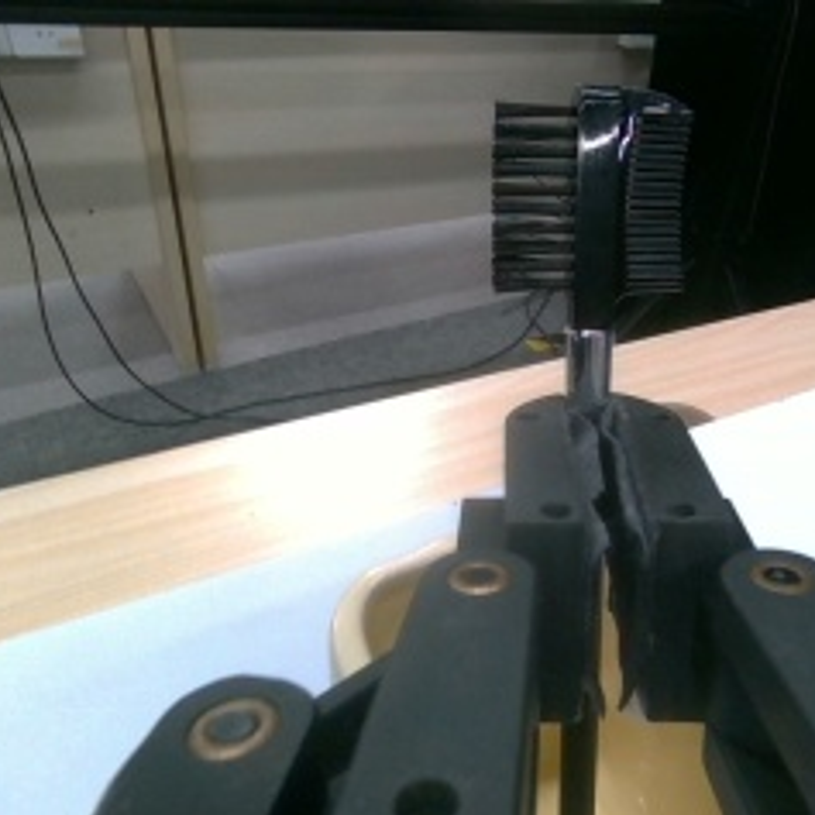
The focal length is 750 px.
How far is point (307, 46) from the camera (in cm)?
122.4
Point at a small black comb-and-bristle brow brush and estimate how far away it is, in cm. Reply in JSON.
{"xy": [603, 146], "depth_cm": 9.7}
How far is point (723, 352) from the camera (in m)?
0.475
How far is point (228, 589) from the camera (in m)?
0.264
